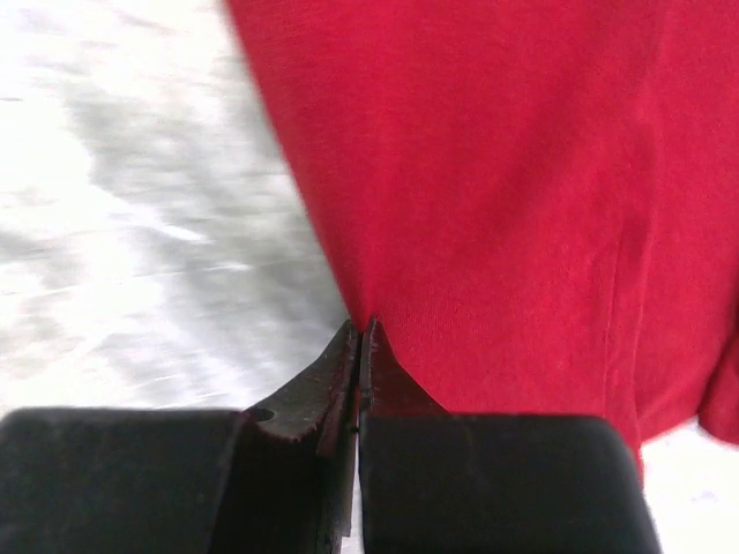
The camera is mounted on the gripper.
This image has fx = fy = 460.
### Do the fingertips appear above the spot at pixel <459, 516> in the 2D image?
yes

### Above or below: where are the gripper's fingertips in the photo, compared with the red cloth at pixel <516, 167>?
below

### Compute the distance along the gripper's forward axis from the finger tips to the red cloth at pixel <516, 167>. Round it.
3 cm

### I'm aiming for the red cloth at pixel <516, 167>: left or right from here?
right

